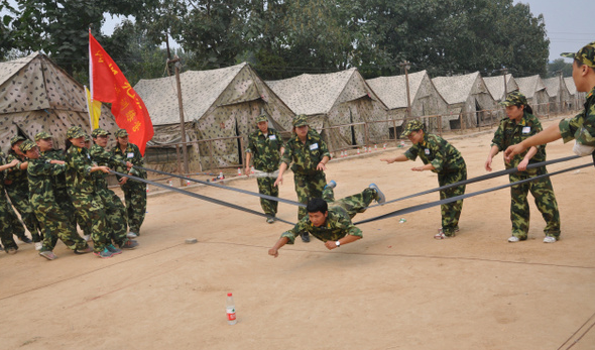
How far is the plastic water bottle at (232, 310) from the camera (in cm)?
427.0
